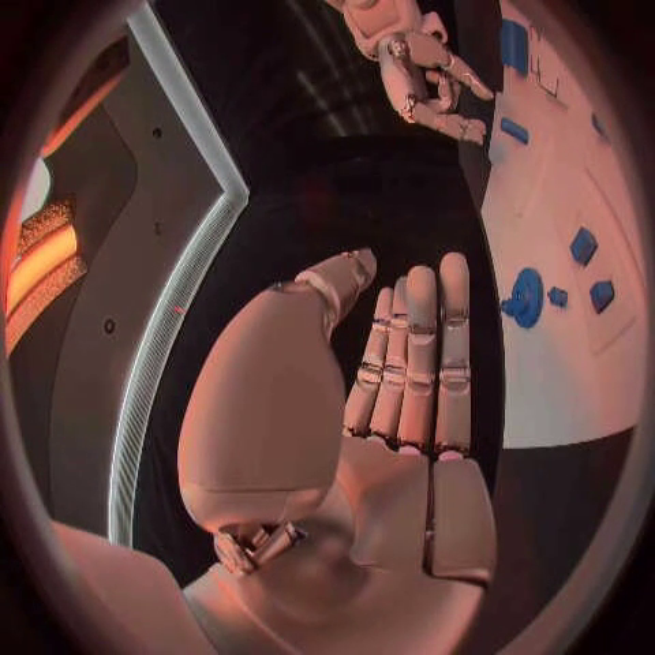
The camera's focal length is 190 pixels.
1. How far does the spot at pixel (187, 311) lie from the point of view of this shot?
113.5cm
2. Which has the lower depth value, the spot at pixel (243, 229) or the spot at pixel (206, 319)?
the spot at pixel (206, 319)
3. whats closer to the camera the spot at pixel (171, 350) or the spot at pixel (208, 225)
the spot at pixel (171, 350)
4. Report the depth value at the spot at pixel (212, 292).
109.1cm
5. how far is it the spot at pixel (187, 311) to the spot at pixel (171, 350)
26.1cm
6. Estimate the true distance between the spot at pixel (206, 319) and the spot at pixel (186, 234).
64.9cm
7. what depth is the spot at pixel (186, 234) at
110.5cm
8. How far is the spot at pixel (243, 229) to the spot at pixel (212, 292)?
44.1cm
